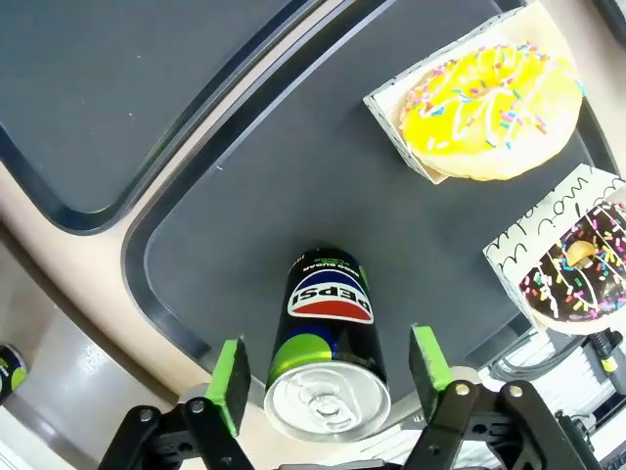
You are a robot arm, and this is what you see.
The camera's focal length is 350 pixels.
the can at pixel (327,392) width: 4.7 centimeters
